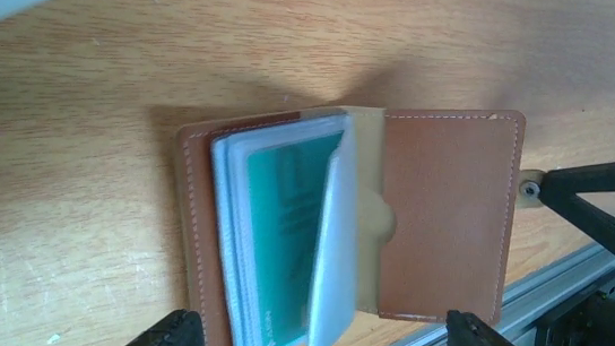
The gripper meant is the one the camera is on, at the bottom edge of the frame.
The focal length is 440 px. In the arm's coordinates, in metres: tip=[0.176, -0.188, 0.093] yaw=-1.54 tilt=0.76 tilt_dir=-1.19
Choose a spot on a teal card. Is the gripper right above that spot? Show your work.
Teal card: at (286, 175)
Where the gripper would land: (178, 241)
Error right in the image ≈ 0.037 m
Error up in the image ≈ 0.020 m
Image right, in the arm's axes = (cos(yaw), sin(yaw)) = (cos(-1.54), sin(-1.54)) = (0.031, -1.000)
Image up, in the arm's axes = (-sin(yaw), cos(yaw)) = (1.000, 0.031)
Move = error right × image right + error up × image up = 0.037 × (0.031, -1.000) + 0.020 × (1.000, 0.031) = (0.021, -0.036) m
Goal = tip + move = (0.176, -0.188) + (0.021, -0.036) = (0.197, -0.224) m
Length of the move = √(0.021² + (-0.036)²) = 0.042 m
Lined up (within 0.02 m)? 0.042 ≥ 0.02, so no
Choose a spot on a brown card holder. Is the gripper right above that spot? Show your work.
Brown card holder: at (438, 170)
Where the gripper would land: (178, 241)
Error right in the image ≈ 0.097 m
Error up in the image ≈ 0.018 m
Image right, in the arm's axes = (cos(yaw), sin(yaw)) = (cos(-1.54), sin(-1.54)) = (0.031, -1.000)
Image up, in the arm's axes = (-sin(yaw), cos(yaw)) = (1.000, 0.031)
Move = error right × image right + error up × image up = 0.097 × (0.031, -1.000) + 0.018 × (1.000, 0.031) = (0.021, -0.096) m
Goal = tip + move = (0.176, -0.188) + (0.021, -0.096) = (0.197, -0.284) m
Length of the move = √(0.021² + (-0.096)²) = 0.098 m
Lined up (within 0.02 m)? 0.098 ≥ 0.02, so no
